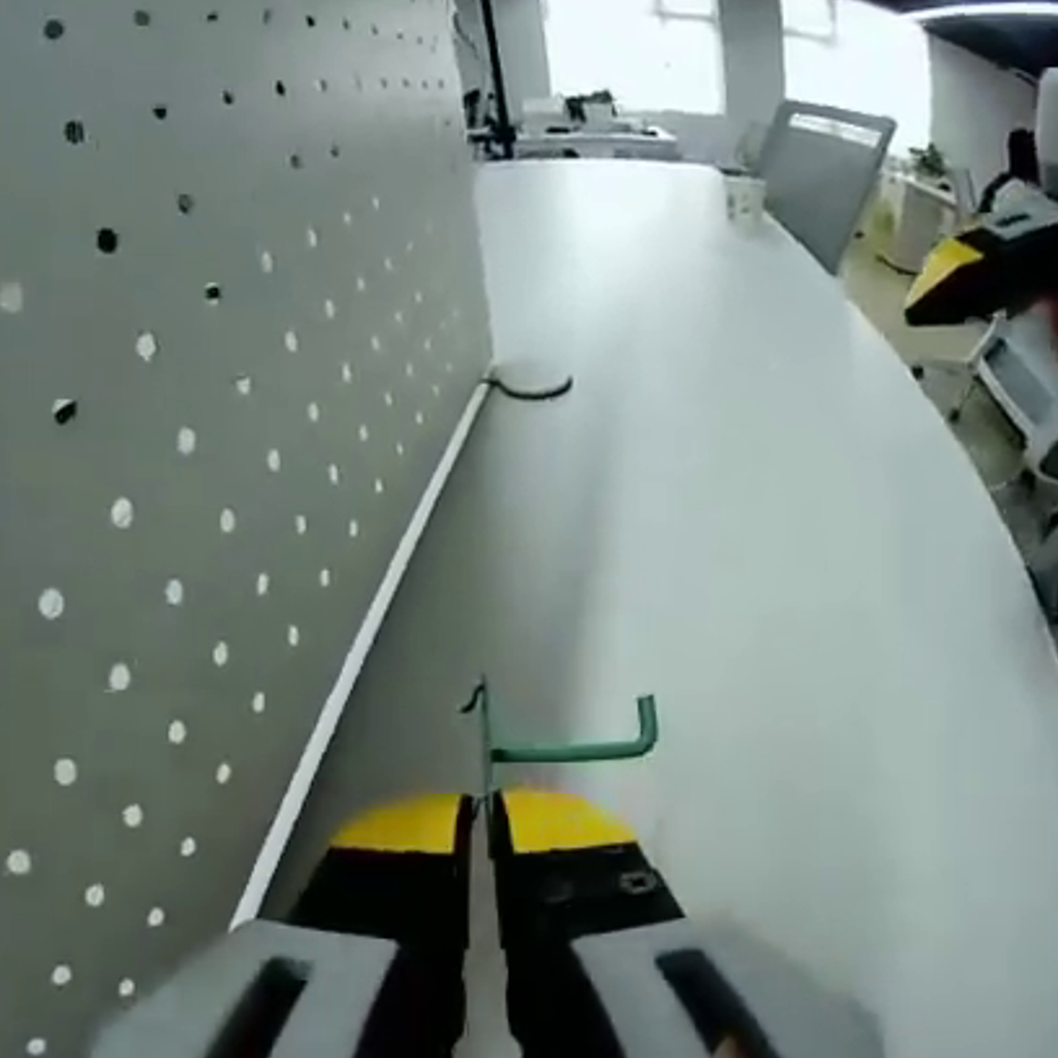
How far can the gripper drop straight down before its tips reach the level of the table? 6.4 cm
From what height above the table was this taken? 18.5 cm
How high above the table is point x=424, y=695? 0.0 cm
